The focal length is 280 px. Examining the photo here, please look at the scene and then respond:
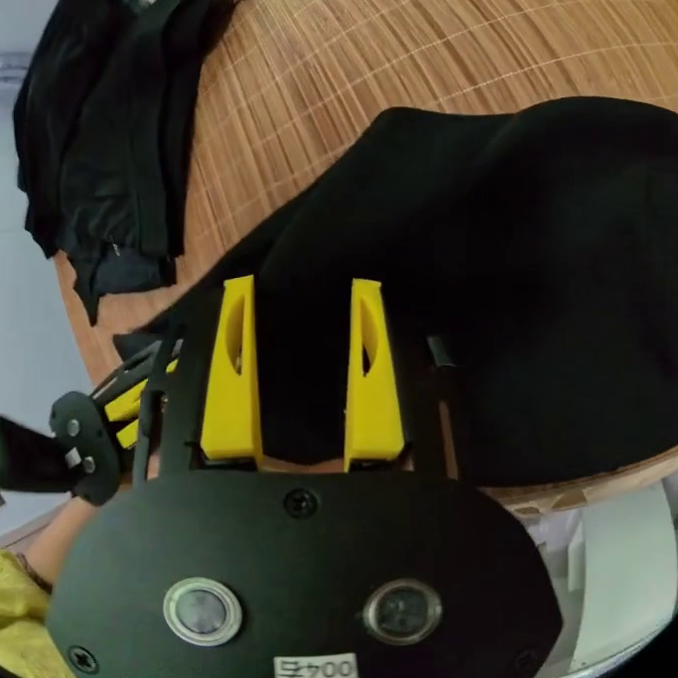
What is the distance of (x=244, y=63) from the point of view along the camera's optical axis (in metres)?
0.18

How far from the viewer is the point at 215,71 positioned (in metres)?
0.20

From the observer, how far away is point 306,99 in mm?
186

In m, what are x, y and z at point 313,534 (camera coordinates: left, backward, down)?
(0.004, -0.046, 0.038)

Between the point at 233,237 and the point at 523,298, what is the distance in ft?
0.93

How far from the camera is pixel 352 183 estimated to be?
6.23 inches

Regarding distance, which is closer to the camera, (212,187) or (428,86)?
(428,86)

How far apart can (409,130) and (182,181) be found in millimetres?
276

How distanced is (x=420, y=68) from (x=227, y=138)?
20.9cm

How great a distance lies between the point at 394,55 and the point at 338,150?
9.8 cm

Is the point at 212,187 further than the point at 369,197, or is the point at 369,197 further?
the point at 212,187

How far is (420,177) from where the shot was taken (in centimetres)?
14.7

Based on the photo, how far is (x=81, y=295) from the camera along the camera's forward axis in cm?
53.9

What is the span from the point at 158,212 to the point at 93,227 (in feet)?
0.69

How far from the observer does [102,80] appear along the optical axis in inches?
6.39

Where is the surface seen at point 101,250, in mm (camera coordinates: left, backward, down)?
(450, -384, -152)

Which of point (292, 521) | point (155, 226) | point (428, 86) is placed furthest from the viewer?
point (155, 226)

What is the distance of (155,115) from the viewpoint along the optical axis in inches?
8.27

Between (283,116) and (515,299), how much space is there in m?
0.25

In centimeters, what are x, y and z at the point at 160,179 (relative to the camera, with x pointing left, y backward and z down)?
(21.7, -25.3, -18.9)

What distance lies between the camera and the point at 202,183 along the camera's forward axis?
26.7cm

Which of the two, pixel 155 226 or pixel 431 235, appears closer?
pixel 431 235

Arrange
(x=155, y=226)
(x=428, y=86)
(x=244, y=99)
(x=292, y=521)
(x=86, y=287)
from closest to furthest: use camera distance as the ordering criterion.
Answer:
(x=292, y=521) → (x=428, y=86) → (x=244, y=99) → (x=155, y=226) → (x=86, y=287)
